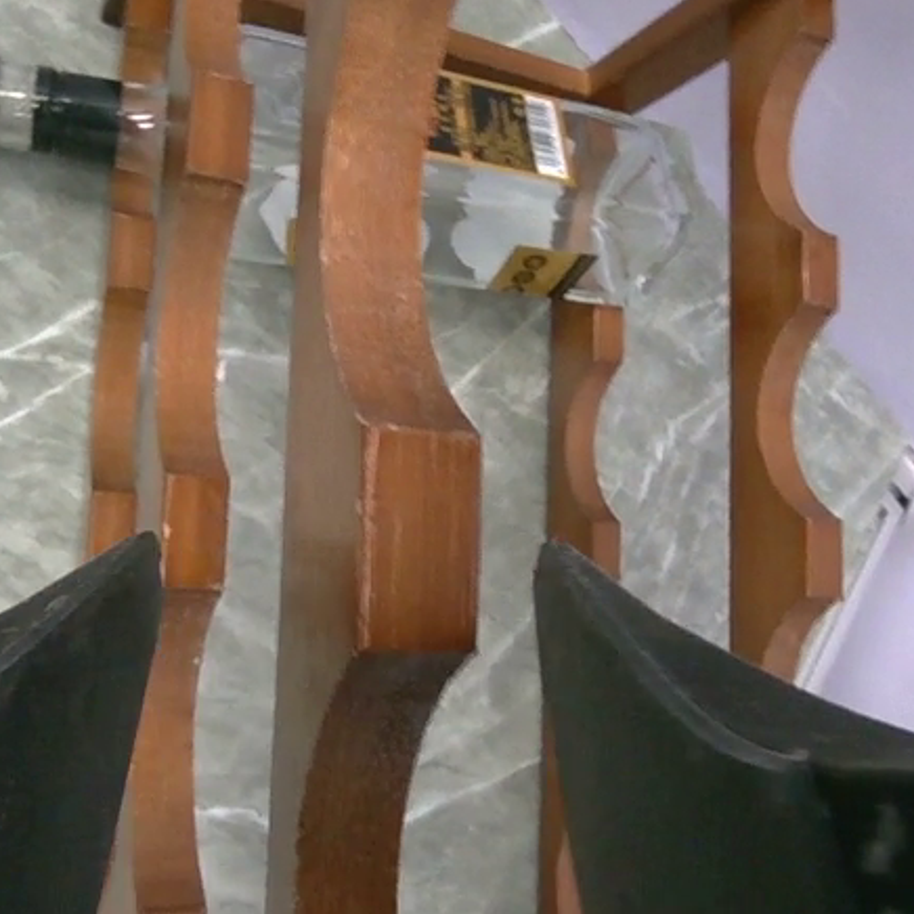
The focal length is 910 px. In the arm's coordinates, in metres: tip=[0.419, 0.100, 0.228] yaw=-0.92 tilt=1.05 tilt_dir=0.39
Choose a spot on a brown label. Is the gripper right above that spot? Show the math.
Brown label: at (495, 122)
Going straight down, the gripper lands at: (344, 562)
Offset right in the image ≈ 0.114 m
Offset up in the image ≈ 0.161 m
Image right, in the arm's axes = (cos(yaw), sin(yaw)) = (cos(-0.92), sin(-0.92)) = (0.606, -0.796)
Image up, in the arm's axes = (-sin(yaw), cos(yaw)) = (0.796, 0.606)
Move = offset right · image right + offset up · image up = 0.114 · (0.606, -0.796) + 0.161 · (0.796, 0.606) = (0.197, 0.007) m
New position = tip + move = (0.419, 0.100) + (0.197, 0.007) = (0.616, 0.107) m
Distance to move = √(0.197² + 0.007²) = 0.197 m
Lined up (within 0.02 m)? 0.197 ≥ 0.02, so no
